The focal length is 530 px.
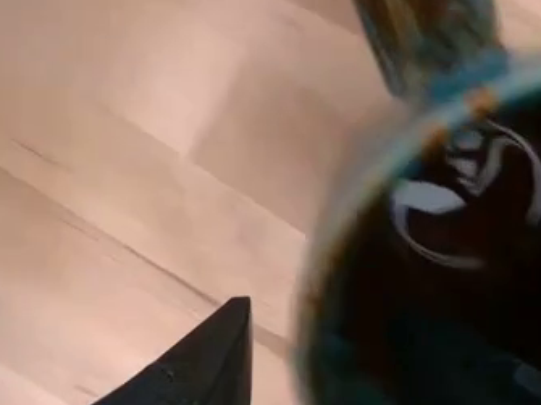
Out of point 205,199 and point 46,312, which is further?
point 46,312

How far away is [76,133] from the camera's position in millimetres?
207

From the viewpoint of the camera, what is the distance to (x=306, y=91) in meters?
0.189

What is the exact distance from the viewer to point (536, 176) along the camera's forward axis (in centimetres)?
17.8

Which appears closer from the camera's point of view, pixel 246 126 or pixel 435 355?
pixel 435 355

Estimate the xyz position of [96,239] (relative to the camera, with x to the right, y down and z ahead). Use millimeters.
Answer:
(-73, 16, 219)

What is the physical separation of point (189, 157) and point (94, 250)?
6.0 centimetres

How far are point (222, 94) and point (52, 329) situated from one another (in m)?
0.134

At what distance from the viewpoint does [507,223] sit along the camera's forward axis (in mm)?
184

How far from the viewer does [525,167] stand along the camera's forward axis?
17.7 cm

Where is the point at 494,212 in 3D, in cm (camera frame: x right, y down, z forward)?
(7.9, 0.3, 18.4)

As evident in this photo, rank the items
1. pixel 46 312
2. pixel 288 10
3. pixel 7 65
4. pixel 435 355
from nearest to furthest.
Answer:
pixel 435 355, pixel 288 10, pixel 7 65, pixel 46 312

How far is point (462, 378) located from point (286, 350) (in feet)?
0.516

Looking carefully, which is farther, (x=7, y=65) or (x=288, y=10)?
(x=7, y=65)

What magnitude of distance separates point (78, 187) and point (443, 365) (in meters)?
0.174

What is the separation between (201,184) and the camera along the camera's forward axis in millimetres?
205

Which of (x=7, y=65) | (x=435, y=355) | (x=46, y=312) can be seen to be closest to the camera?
(x=435, y=355)

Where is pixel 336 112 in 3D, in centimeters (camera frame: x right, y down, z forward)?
(2.4, -3.2, 18.9)

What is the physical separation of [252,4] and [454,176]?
0.092m

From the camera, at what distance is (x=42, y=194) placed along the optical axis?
0.217 meters

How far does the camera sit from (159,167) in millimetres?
206

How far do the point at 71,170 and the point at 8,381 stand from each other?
11.6 cm

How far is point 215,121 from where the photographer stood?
0.647 ft
